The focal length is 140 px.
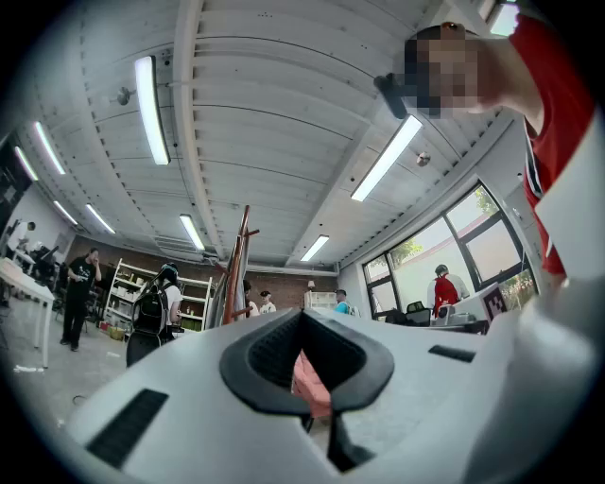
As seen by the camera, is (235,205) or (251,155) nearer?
(251,155)

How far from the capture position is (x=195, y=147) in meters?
1.373

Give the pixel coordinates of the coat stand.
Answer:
(237, 269)

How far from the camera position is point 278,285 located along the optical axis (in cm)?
432.2

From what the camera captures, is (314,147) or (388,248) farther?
(388,248)

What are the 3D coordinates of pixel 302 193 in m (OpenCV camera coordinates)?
(-0.003, -0.764, 2.247)

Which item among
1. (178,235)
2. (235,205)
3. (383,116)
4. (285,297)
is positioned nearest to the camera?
(383,116)

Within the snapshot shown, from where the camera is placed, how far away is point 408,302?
2.812m

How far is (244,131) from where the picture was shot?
52.91 inches

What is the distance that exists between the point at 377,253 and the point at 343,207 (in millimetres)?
2006

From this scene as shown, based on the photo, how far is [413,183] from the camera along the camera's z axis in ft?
6.631

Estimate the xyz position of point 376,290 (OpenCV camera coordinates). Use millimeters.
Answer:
(2134, 1467, 3752)

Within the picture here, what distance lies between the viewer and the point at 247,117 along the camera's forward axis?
1209 millimetres

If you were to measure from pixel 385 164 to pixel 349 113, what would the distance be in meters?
0.717

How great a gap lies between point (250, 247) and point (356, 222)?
277.6cm

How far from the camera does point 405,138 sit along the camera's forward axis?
3.628 ft

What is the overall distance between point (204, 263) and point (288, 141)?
13.390 feet

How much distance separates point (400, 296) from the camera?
3050 millimetres
